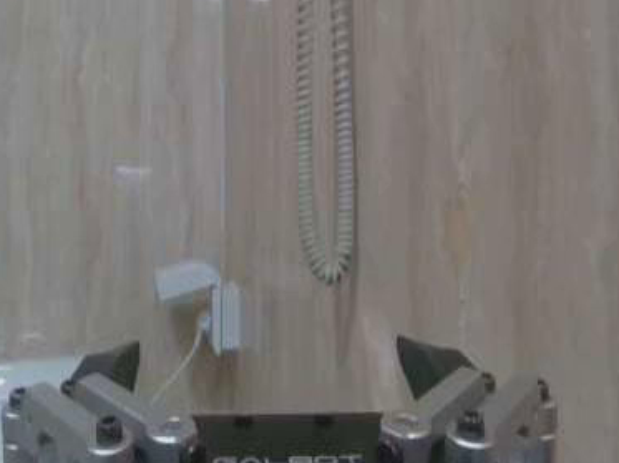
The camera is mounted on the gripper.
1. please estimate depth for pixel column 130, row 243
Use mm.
Approximately 1035 mm.
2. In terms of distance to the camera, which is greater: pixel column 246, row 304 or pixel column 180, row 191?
pixel column 180, row 191
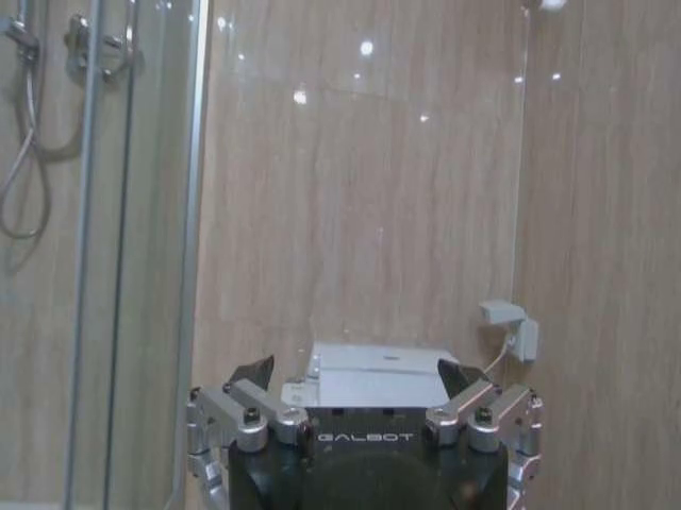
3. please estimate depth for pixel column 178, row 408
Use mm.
Approximately 994 mm.
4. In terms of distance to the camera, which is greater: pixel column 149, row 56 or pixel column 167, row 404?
pixel column 167, row 404
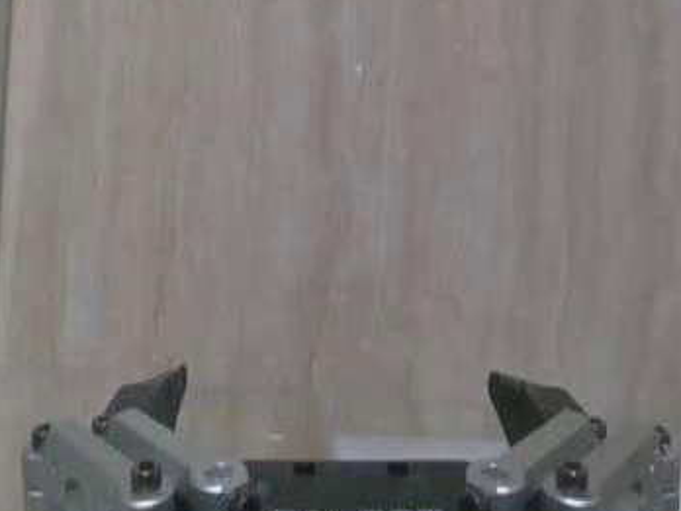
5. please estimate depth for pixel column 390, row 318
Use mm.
Approximately 722 mm.
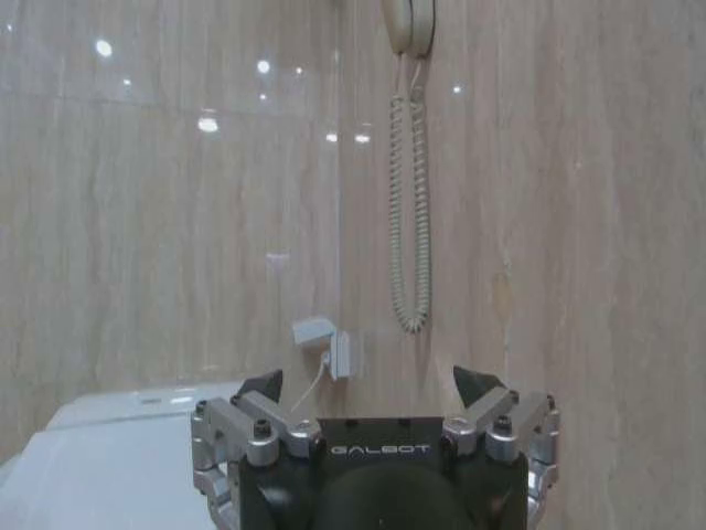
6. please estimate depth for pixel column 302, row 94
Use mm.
Approximately 1102 mm.
